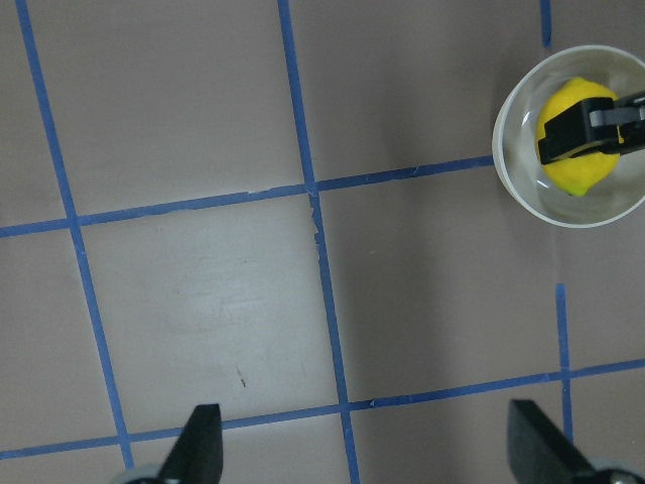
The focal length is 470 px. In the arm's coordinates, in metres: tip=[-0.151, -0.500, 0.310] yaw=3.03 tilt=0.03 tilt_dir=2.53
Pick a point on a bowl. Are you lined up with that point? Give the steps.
Bowl: pixel (612, 68)
Where the gripper would land: (331, 260)
Gap right in the picture ≈ 0.242 m
Gap up in the picture ≈ 0.171 m
Picture right, in the arm's axes = (cos(yaw), sin(yaw)) = (cos(3.03), sin(3.03)) = (-0.994, 0.111)
Picture up, in the arm's axes = (-sin(yaw), cos(yaw)) = (-0.111, -0.994)
Move = gap right * picture right + gap up * picture up = 0.242 * (-0.994, 0.111) + 0.171 * (-0.111, -0.994) = (-0.260, -0.143) m
New position = tip + move = (-0.151, -0.500) + (-0.260, -0.143) = (-0.411, -0.643) m
Distance to move = sqrt((-0.260)^2 + (-0.143)^2) = 0.297 m
Lined up (within 0.02 m)? 0.297 >= 0.02, so no
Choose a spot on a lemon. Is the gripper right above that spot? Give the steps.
Lemon: pixel (574, 175)
Where the gripper would land: (331, 260)
Gap right in the picture ≈ 0.210 m
Gap up in the picture ≈ 0.080 m
Picture right, in the arm's axes = (cos(yaw), sin(yaw)) = (cos(3.03), sin(3.03)) = (-0.994, 0.111)
Picture up, in the arm's axes = (-sin(yaw), cos(yaw)) = (-0.111, -0.994)
Move = gap right * picture right + gap up * picture up = 0.210 * (-0.994, 0.111) + 0.080 * (-0.111, -0.994) = (-0.218, -0.056) m
New position = tip + move = (-0.151, -0.500) + (-0.218, -0.056) = (-0.369, -0.556) m
Distance to move = sqrt((-0.218)^2 + (-0.056)^2) = 0.225 m
Lined up (within 0.02 m)? 0.225 >= 0.02, so no
